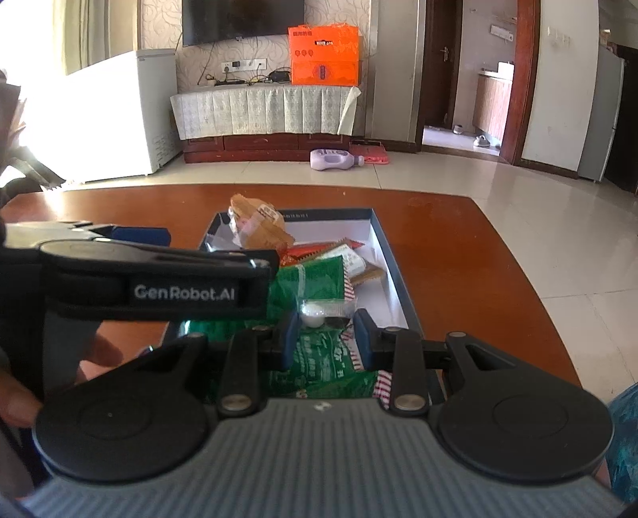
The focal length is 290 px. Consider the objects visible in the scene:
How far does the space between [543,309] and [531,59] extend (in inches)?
101.62

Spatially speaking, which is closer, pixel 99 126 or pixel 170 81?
pixel 99 126

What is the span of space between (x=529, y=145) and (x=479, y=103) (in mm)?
1137

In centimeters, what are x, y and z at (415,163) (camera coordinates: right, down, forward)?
(63.6, -55.5, 198.3)

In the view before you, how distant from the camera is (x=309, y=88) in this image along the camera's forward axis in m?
1.61

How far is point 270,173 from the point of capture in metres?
1.75

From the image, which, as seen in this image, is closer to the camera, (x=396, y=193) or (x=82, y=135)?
(x=396, y=193)

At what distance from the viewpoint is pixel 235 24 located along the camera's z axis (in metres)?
1.65

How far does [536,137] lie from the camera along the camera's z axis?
2.03 m

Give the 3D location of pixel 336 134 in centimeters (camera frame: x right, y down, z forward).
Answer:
(6.9, -68.2, 180.4)

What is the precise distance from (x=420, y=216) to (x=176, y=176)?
1787 mm

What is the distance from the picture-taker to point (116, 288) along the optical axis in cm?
8.1

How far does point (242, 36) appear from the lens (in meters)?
1.72

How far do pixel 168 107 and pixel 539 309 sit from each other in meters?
2.35

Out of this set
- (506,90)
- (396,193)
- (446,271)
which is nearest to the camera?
(446,271)

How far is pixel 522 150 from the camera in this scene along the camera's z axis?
212.3cm

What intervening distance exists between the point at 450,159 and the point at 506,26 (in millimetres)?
2342

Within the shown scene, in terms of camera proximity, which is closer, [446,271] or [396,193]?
[446,271]

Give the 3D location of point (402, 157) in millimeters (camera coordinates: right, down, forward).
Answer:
(575, -626, 2088)

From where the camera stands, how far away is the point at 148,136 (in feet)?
5.29

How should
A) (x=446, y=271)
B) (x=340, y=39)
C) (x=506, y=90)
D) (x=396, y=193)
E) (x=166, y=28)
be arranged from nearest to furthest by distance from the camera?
1. (x=446, y=271)
2. (x=396, y=193)
3. (x=340, y=39)
4. (x=166, y=28)
5. (x=506, y=90)

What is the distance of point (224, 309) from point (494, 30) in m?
4.05

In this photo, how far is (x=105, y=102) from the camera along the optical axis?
139.2 centimetres
